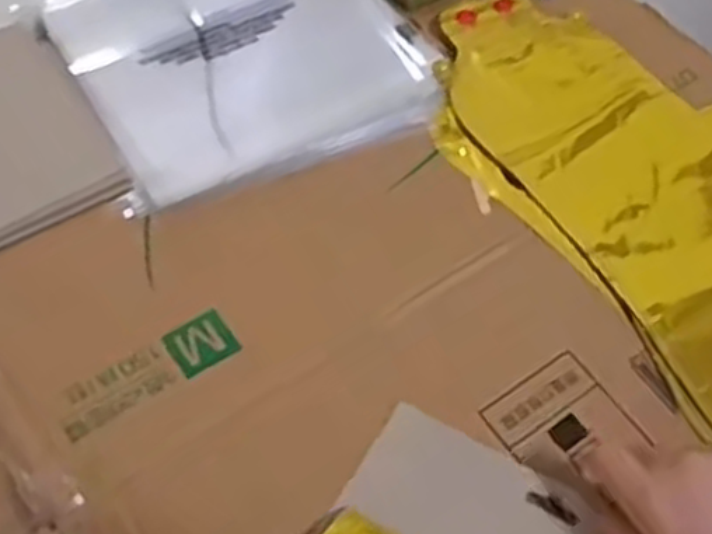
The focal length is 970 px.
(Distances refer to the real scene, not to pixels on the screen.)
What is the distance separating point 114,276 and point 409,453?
0.655 feet

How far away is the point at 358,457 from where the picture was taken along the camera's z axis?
1.703ft

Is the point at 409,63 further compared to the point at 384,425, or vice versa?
the point at 409,63

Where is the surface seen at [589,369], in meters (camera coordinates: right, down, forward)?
(0.131, 0.058, 0.533)

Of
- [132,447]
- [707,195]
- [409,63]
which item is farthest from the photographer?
[409,63]

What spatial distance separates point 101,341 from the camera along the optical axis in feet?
1.826

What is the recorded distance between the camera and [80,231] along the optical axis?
59.5 centimetres

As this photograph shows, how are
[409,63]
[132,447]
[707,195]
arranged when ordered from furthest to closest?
1. [409,63]
2. [707,195]
3. [132,447]

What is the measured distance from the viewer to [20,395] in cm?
54.2

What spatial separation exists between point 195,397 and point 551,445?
0.192 m

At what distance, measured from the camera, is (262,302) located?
566mm

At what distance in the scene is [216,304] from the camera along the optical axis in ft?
1.850

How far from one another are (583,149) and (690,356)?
158 mm

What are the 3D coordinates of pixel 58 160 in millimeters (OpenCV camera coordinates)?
(-177, -65, 612)

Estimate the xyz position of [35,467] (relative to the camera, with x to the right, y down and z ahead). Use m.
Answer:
(-0.159, 0.100, 0.519)

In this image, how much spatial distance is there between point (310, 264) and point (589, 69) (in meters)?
0.245

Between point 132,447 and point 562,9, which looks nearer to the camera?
point 132,447

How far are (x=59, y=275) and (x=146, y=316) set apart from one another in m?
0.059

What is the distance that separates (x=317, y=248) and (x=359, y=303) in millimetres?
44

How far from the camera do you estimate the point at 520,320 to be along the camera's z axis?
0.556 meters

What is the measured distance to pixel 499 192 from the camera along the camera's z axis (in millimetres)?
604

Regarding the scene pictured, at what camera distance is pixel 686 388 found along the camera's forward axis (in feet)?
1.711

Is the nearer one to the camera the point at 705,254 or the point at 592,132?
the point at 705,254
